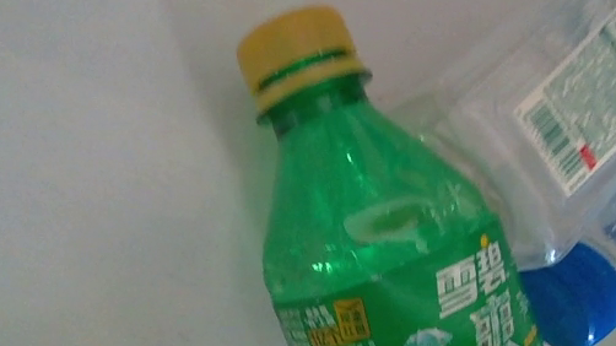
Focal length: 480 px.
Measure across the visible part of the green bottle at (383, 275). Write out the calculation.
Actual size ≈ 5.6 cm
Edge pixels: (278, 317), (501, 230)
Size in pixels = √((501 - 278)² + (317 - 230)²) = 239 px
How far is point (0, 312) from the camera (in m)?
0.118
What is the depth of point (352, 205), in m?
0.104
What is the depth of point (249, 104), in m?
0.147
